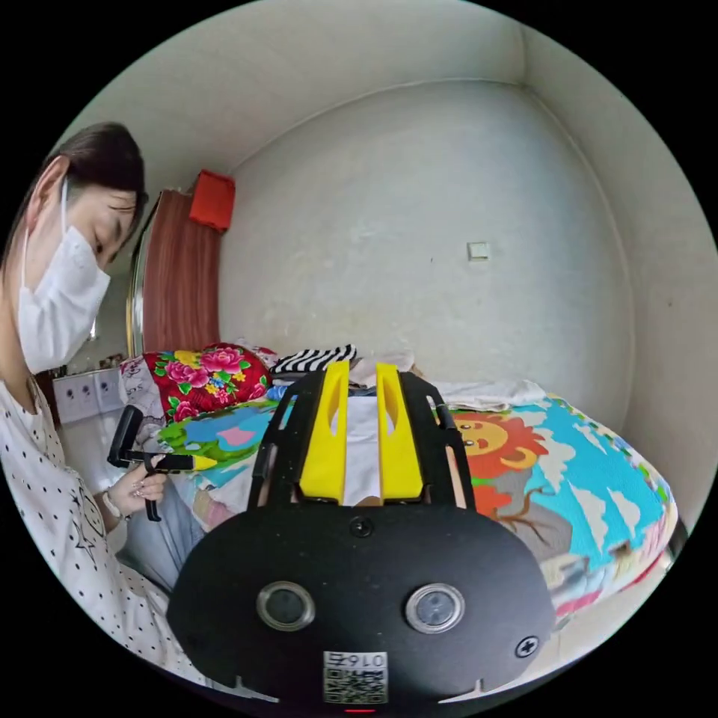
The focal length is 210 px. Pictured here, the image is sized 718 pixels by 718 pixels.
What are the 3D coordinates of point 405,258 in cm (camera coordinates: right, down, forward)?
(32.4, -79.4, 140.1)

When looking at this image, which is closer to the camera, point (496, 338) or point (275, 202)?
point (496, 338)

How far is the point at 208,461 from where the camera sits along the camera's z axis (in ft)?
1.90

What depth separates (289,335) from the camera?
1.86 metres

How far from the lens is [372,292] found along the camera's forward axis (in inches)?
60.51

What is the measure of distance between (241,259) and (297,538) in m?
2.62

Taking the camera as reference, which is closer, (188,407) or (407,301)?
(188,407)

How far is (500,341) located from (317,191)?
2026 mm

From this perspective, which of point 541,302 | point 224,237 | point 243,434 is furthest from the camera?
point 224,237

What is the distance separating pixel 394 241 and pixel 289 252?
97.8cm

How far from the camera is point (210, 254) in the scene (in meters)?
1.92

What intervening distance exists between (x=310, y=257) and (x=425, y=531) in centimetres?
195.7

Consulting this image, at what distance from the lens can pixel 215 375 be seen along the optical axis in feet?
4.22

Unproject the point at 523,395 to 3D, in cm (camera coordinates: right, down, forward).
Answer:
(73.7, 12.8, 78.0)

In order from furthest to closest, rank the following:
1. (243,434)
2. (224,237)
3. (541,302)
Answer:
(224,237)
(541,302)
(243,434)

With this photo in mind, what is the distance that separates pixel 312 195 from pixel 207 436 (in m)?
2.09

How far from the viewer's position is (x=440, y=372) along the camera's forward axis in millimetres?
1452

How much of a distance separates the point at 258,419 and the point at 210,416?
33.6cm

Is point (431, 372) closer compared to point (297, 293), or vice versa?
point (431, 372)

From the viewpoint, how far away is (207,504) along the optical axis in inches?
16.77

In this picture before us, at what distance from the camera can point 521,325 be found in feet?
3.92

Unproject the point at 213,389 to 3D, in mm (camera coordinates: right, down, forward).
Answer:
(-972, 146, 1179)

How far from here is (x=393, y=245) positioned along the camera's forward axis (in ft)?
4.64
